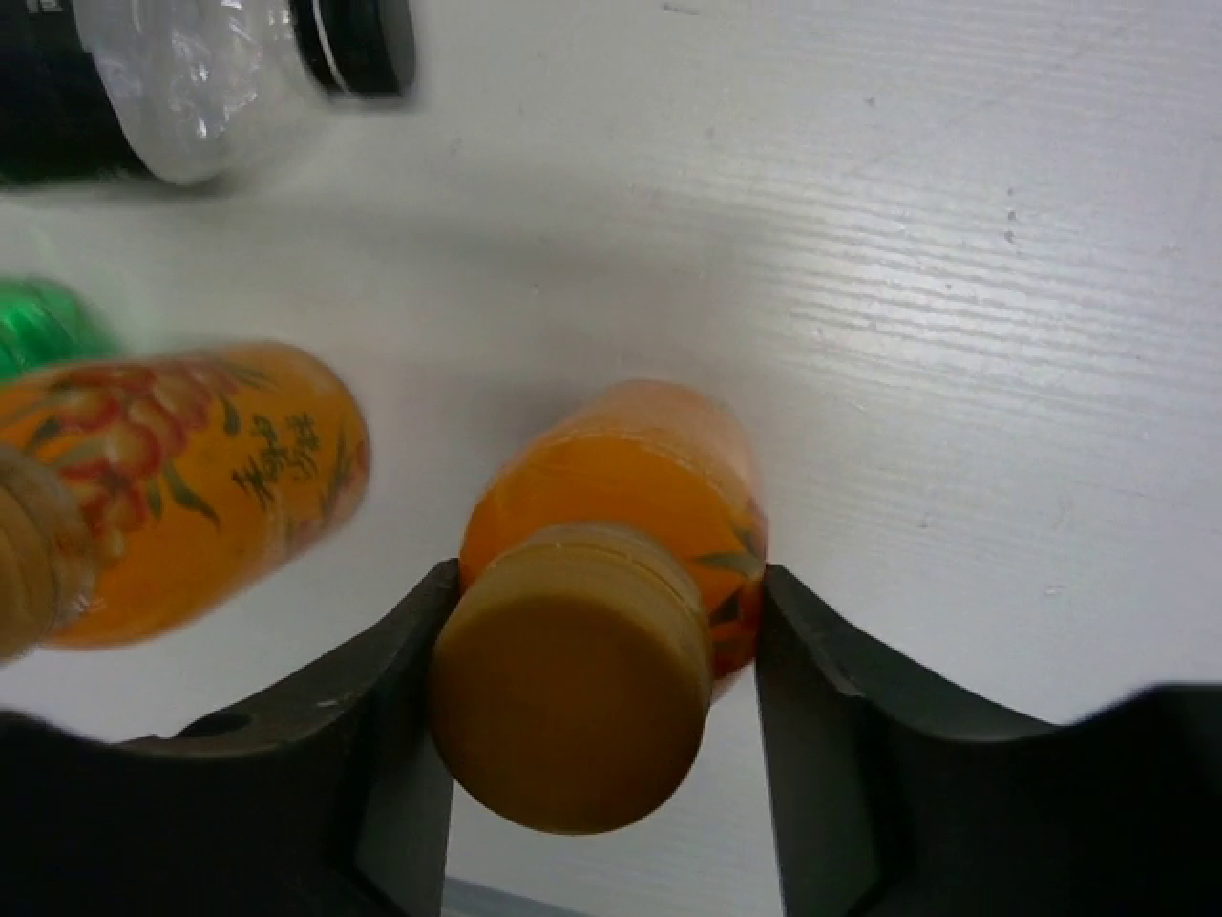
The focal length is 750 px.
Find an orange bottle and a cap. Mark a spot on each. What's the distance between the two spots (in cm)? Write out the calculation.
Orange bottle: pixel (613, 554), depth ≈ 10.4 cm
Cap: pixel (569, 677), depth ≈ 9.6 cm
Gap in the image plane ≈ 1.6 cm
Depth gap = 10.4 - 9.6 = 0.8 cm
Total distance = sqrt(gap in the image plane^2 + depth gap^2) = sqrt(1.6^2 + 0.8^2) = 1.8 cm
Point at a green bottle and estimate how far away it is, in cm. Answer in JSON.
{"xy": [48, 325], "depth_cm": 20.3}
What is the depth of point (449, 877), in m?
0.252
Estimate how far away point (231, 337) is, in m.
0.219
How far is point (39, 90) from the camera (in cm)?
15.6
